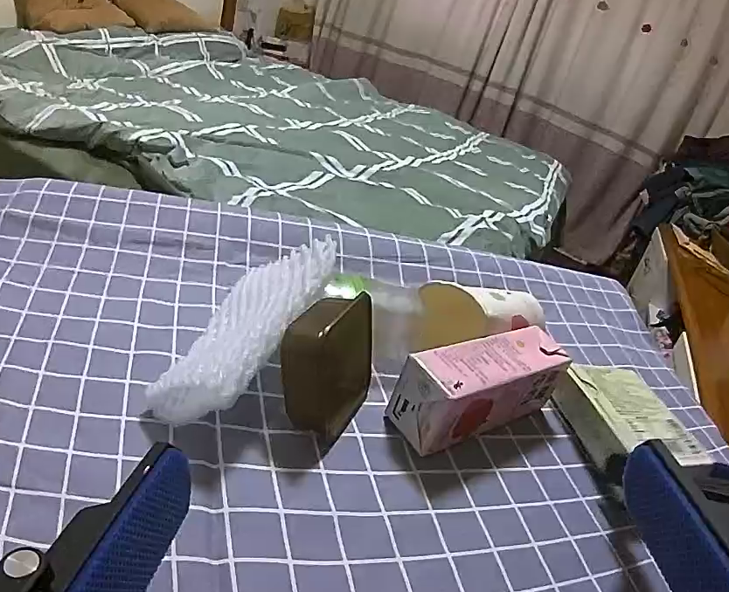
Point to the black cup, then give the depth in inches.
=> not visible
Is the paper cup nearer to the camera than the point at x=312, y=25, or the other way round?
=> the paper cup
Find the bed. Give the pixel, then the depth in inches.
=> x=249, y=130, 51.5 inches
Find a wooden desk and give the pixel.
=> x=725, y=331
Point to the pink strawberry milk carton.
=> x=476, y=383
